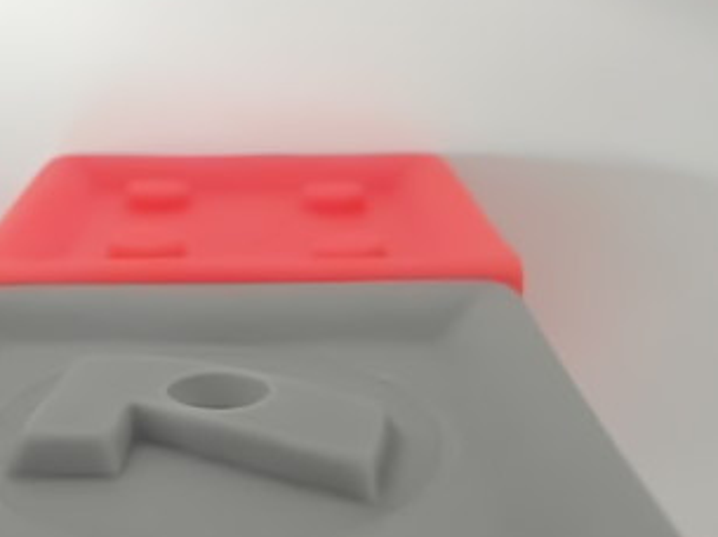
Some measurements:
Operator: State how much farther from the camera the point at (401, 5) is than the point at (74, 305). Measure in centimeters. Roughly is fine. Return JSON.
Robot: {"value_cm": 5}
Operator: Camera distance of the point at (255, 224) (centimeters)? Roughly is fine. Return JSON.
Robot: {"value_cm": 14}
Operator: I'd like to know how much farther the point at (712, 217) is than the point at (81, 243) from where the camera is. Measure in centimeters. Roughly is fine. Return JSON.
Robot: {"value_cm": 4}
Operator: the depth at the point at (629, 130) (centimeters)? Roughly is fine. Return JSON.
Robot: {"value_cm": 17}
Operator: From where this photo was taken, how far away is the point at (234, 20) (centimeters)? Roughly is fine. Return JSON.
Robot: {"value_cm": 16}
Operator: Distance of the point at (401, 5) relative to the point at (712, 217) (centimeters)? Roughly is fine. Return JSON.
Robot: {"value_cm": 5}
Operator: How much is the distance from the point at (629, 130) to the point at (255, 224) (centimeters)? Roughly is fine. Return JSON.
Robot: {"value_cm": 6}
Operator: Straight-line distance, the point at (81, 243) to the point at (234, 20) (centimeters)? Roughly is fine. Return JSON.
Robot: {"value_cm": 5}
